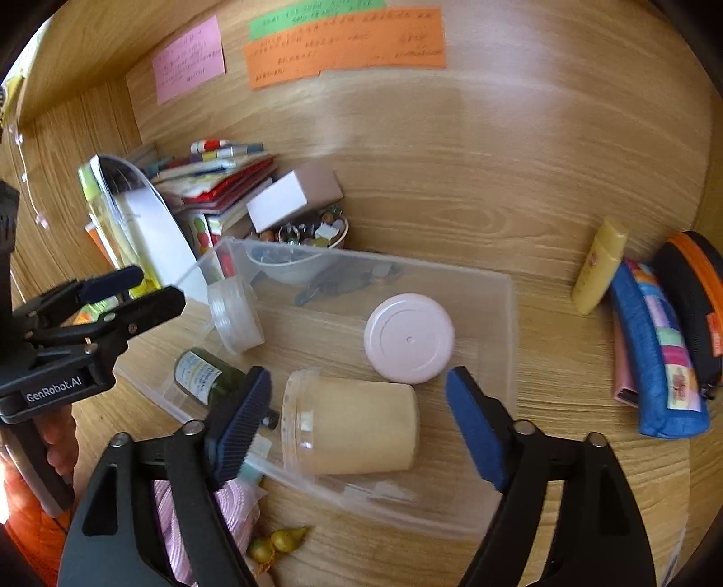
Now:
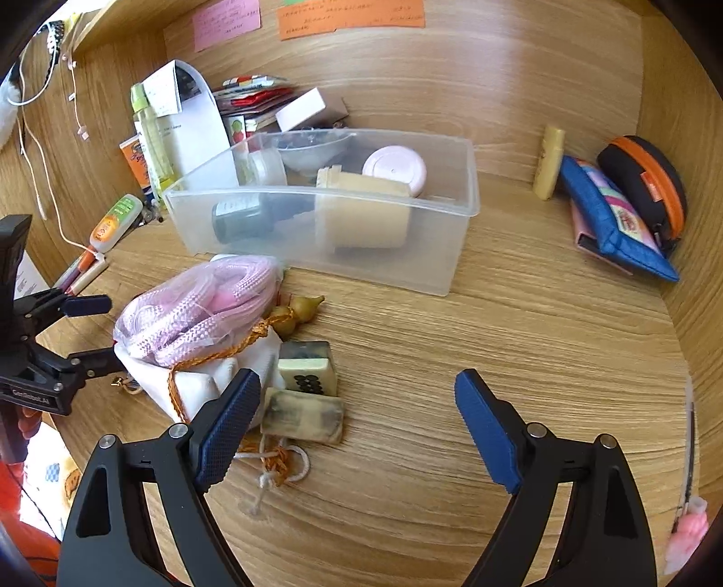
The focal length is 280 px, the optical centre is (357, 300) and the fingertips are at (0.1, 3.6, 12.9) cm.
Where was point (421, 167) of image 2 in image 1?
[447, 331]
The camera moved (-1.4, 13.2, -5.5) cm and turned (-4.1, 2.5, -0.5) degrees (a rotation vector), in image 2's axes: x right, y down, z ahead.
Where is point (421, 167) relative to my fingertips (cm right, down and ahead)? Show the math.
Same point in image 1: (447, 331)
Lens distortion: too large to triangulate
Depth ≈ 23.3 cm
Right of the camera ≈ 5.9 cm
Down from the camera ≈ -12.3 cm
Offset = (right, down, depth) - fingertips = (5.9, -12.3, 23.3) - (0.1, 3.6, 12.9) = (5.8, -15.9, 10.4) cm
Is that point where the fingertips would close? no
